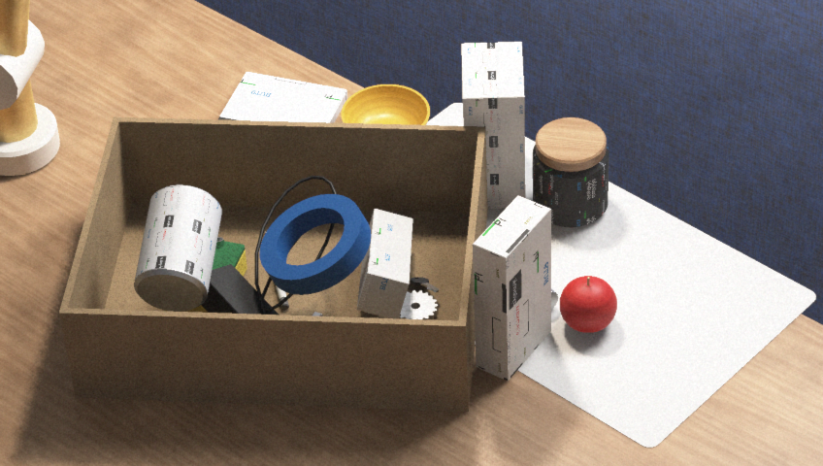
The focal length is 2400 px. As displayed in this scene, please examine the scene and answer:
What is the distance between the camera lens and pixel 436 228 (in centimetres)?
260.0

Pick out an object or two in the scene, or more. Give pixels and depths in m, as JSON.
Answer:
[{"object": "box", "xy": [512, 287], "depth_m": 2.355}, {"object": "can", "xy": [178, 249], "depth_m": 2.385}]

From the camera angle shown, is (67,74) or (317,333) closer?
(317,333)

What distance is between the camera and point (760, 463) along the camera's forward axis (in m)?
2.337

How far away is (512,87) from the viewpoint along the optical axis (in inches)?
99.52

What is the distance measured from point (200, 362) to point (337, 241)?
0.883 feet

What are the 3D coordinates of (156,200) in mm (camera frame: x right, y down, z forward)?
(-258, -33, 2432)

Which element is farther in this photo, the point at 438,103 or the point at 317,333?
the point at 438,103

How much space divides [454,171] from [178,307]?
0.352 m

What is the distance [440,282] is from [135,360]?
345 millimetres

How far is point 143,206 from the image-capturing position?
2.646 meters

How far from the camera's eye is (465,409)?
7.874 feet

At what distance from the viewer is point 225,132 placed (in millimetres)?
2569

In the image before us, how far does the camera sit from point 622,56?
9.751 ft

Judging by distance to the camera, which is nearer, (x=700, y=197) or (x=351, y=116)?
(x=351, y=116)

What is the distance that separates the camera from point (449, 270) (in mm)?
2550

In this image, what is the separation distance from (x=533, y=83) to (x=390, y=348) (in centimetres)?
84.6

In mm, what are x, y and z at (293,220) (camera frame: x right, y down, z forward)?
(-121, -12, 2456)
